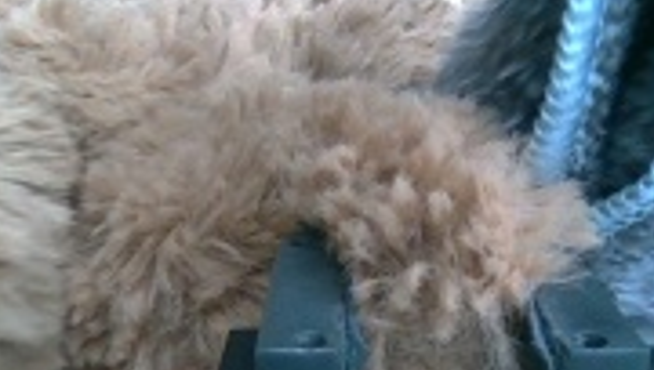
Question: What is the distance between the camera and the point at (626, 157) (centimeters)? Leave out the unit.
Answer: 12.3

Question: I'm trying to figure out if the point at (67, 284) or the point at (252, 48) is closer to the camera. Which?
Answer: point at (67, 284)

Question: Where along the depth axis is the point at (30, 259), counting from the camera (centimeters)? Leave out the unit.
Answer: 11.0

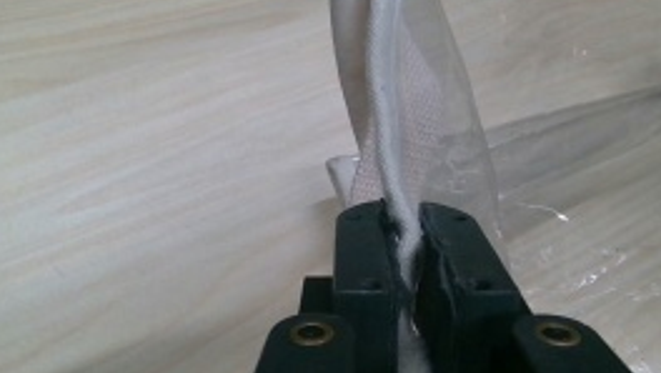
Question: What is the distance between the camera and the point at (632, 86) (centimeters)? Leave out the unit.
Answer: 32.0

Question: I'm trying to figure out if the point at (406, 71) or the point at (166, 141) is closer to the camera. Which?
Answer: point at (406, 71)

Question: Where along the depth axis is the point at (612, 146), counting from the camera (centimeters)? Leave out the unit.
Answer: 30.3

